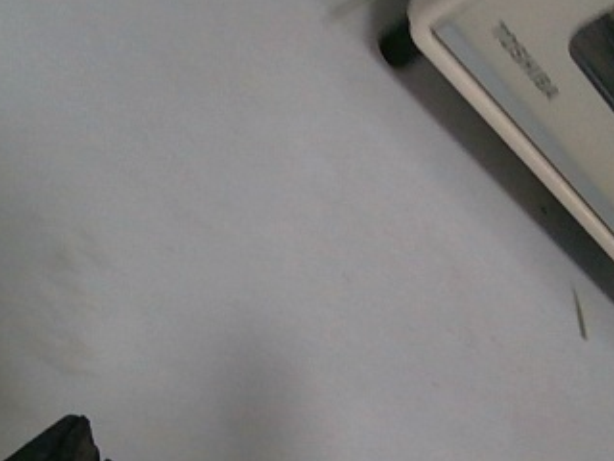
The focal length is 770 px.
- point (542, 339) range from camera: 34.1 centimeters
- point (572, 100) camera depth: 30.5 centimeters
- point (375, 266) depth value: 27.0 centimeters
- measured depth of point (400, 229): 29.1 centimeters
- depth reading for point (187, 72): 23.9 centimeters
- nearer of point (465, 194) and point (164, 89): point (164, 89)
